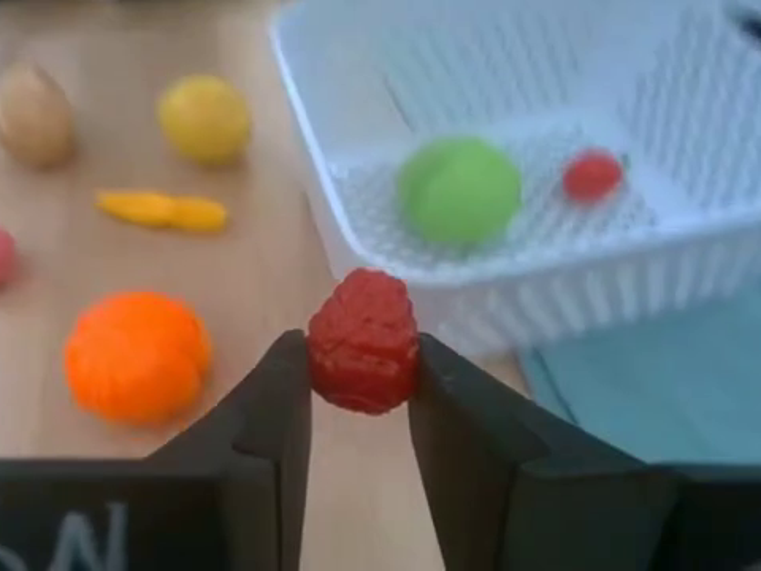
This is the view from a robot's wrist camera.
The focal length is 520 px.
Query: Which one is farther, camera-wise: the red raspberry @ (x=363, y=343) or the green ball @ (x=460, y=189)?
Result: green ball
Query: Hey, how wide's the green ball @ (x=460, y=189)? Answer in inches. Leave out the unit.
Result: 2
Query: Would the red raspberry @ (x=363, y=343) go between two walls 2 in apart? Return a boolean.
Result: true
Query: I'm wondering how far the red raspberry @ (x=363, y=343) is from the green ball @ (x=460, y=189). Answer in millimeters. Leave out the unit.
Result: 143
